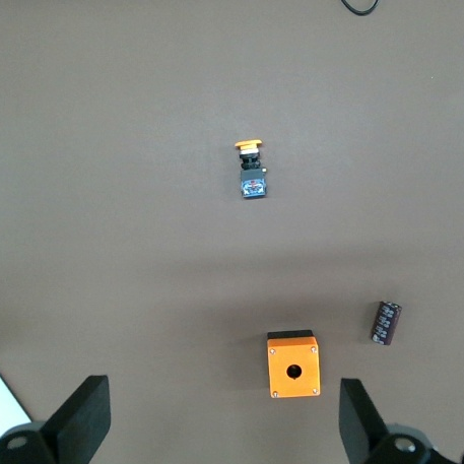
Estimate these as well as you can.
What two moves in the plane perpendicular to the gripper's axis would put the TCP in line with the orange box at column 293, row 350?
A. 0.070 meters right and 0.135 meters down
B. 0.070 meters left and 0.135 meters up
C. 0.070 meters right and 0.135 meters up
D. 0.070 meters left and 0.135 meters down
A

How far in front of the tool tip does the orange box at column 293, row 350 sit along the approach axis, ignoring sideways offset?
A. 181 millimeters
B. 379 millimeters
B

